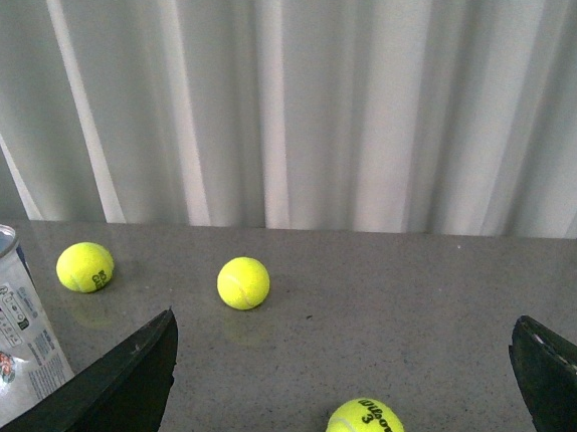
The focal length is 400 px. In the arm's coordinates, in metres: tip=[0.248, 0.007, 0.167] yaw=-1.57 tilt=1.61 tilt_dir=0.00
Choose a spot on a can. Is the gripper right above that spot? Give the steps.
Can: pixel (26, 366)
Where the gripper would land: below the picture
Gap right in the picture ≈ -0.213 m
Gap up in the picture ≈ 0.130 m
Picture right, in the arm's axes = (cos(yaw), sin(yaw)) = (cos(-1.57), sin(-1.57)) = (0.001, -1.000)
Picture up, in the arm's axes = (-sin(yaw), cos(yaw)) = (1.000, 0.001)
Move = gap right · picture right + gap up · picture up = -0.213 · (0.001, -1.000) + 0.130 · (1.000, 0.001) = (0.130, 0.213) m
Goal = tip + move = (0.248, 0.007) + (0.130, 0.213) = (0.378, 0.220) m
Distance to move = √(0.130² + 0.213²) = 0.250 m
Lined up (within 0.02 m)? 0.250 ≥ 0.02, so no
